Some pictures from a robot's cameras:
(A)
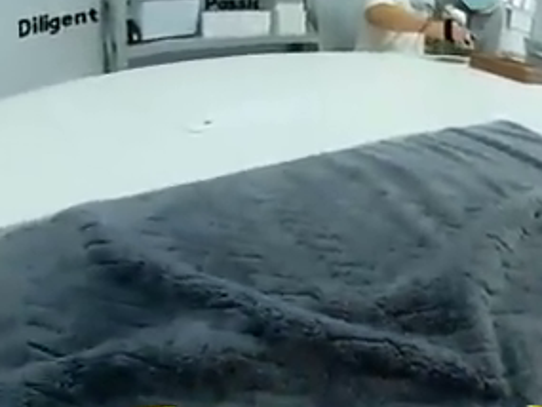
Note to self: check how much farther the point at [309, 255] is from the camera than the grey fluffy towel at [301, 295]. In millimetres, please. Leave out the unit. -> 35
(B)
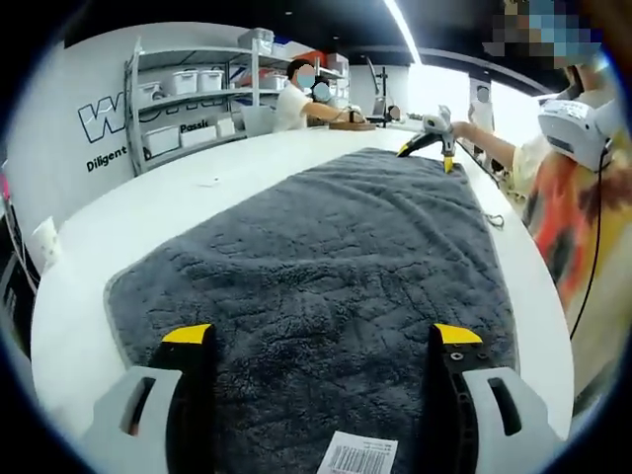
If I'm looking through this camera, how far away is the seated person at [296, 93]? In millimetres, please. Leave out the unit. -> 1327
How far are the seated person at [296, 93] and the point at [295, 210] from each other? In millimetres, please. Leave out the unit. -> 1518
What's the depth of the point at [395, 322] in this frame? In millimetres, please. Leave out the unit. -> 118
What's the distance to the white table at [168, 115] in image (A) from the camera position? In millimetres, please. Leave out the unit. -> 564
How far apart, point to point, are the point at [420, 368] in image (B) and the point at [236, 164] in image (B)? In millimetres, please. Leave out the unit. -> 557
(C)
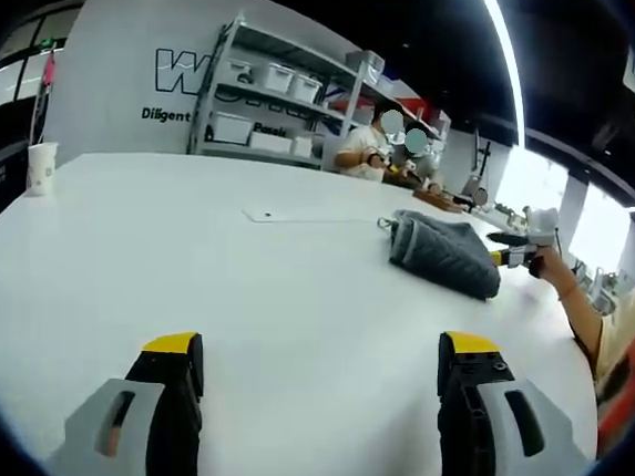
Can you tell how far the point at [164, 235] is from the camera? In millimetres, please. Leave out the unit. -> 221
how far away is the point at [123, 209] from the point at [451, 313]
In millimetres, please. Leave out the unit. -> 438
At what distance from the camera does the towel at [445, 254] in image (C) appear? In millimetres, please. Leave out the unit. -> 287
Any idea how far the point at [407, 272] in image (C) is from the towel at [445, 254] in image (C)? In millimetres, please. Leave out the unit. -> 59
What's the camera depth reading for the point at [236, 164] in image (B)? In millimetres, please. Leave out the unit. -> 497
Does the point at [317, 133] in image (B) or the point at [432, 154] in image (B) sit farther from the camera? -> point at [317, 133] in image (B)
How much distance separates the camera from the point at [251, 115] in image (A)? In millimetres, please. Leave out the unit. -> 556
